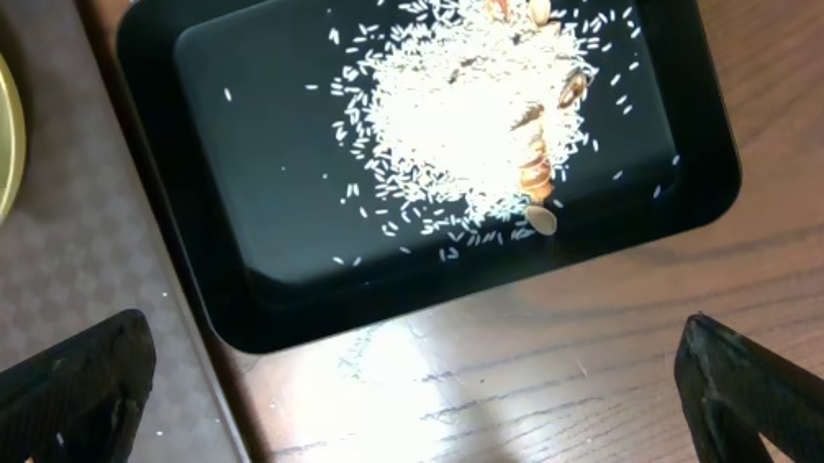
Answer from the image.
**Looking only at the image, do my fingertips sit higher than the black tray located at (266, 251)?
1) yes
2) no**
2

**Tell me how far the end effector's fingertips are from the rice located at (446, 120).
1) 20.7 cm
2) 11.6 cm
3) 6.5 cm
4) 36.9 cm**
1

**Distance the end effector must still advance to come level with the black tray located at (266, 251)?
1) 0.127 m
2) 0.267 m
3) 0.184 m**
3

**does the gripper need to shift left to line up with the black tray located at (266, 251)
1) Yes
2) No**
1

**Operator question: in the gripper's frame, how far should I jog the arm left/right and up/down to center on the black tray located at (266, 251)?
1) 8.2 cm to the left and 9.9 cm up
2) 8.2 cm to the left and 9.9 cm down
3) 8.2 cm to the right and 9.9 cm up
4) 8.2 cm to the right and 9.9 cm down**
2

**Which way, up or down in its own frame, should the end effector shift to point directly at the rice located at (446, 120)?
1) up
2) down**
2

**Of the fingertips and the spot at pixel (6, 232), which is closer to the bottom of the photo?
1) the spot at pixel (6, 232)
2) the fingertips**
2

